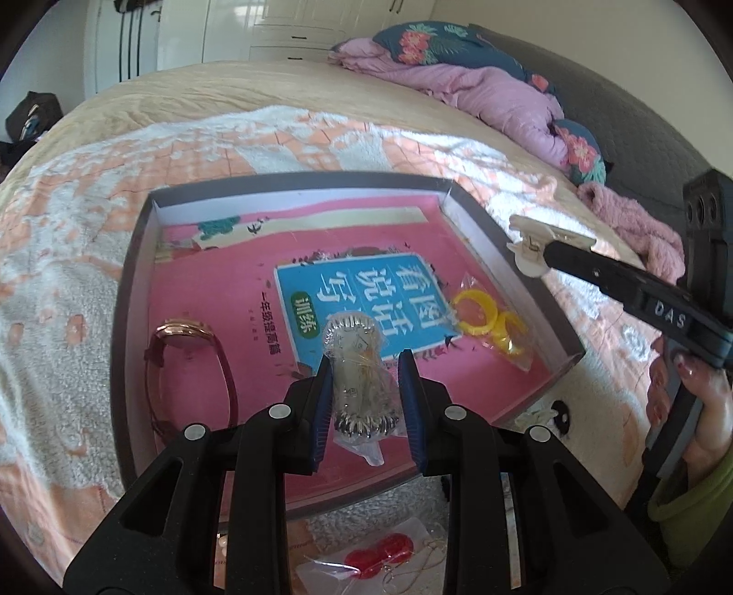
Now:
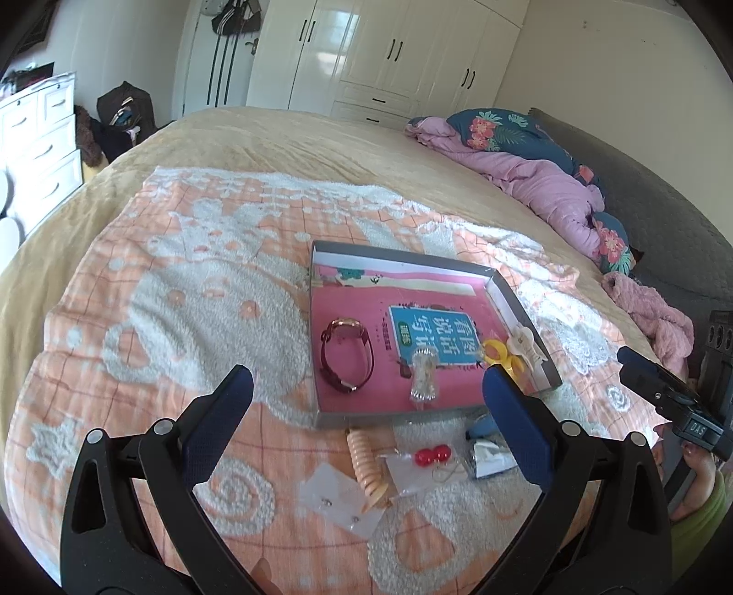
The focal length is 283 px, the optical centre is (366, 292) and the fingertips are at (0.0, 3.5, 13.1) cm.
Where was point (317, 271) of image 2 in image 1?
[166, 237]
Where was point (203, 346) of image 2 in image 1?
[30, 405]
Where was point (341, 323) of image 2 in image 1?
[171, 332]
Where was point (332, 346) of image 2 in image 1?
[177, 370]
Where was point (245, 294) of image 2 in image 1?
[73, 305]
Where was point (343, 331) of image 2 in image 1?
[185, 341]
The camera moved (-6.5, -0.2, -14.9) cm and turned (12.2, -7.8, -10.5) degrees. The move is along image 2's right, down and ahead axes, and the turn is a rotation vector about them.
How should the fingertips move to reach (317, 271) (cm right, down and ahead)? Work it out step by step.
Same point in image 1: (166, 237)
Lens distortion: too large to triangulate
Estimated depth: about 36.1 cm
Right of the camera = (x - centre x) * depth / focal length = (317 - 366) * 36.1 / 283 = -6.3 cm
Down from the camera = (y - centre y) * depth / focal length = (271 - 292) * 36.1 / 283 = -2.7 cm
From the fingertips = (right, down, depth) - fingertips = (-6.3, -2.7, 36.1) - (0.0, 3.5, 13.1) = (-6.3, -6.2, 23.0) cm
Is that point where the fingertips would close? no
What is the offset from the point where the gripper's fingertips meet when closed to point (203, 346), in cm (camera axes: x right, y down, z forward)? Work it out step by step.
Same point in image 1: (30, 405)
Lens distortion: too large to triangulate
Estimated depth: about 23.0 cm
Right of the camera: about -15.3 cm
Down from the camera: about 5.0 cm
From the fingertips = (right, down, depth) - fingertips = (-15.3, 5.0, 23.0) - (0.0, 3.5, 13.1) = (-15.3, 1.5, 9.9) cm
Is that point where the fingertips would close? no
